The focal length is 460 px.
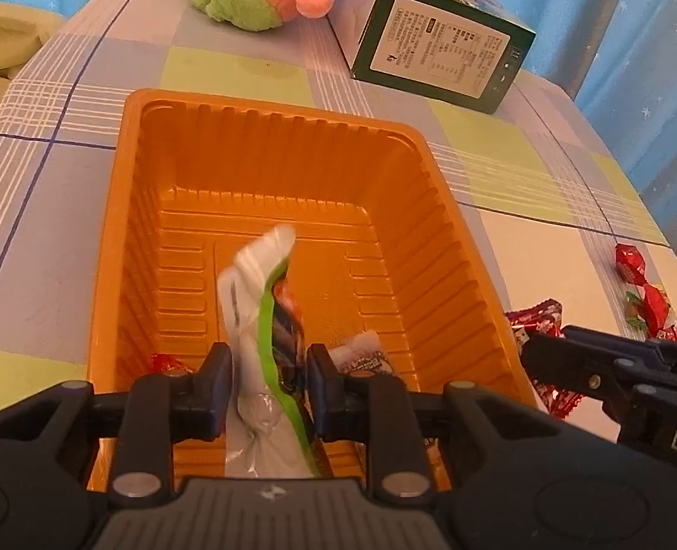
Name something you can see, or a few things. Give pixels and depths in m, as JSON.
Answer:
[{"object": "green-and-white snack packet", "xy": [257, 284], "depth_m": 0.146}, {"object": "orange plastic tray", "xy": [272, 112], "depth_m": 0.286}]

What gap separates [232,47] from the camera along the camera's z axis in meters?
0.442

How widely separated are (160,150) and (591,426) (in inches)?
14.89

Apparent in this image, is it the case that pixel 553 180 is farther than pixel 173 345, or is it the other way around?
pixel 553 180

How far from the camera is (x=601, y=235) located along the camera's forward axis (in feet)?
1.558

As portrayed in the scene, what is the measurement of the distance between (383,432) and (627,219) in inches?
23.59

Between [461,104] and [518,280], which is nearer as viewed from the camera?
[518,280]

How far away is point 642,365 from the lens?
13.8 centimetres

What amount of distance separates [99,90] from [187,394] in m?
0.347

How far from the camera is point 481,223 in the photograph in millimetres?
401

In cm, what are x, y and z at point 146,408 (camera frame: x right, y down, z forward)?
(-3.6, 2.6, 8.1)

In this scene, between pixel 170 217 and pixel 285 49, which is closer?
pixel 170 217

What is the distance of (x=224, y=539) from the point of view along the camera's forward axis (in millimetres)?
50

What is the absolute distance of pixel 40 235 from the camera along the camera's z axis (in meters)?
0.244

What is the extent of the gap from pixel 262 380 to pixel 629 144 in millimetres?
1028

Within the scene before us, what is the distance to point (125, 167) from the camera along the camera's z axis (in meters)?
0.216

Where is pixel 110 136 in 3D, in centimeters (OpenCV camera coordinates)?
(-17.4, -10.7, 31.1)

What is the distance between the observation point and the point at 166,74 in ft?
1.240
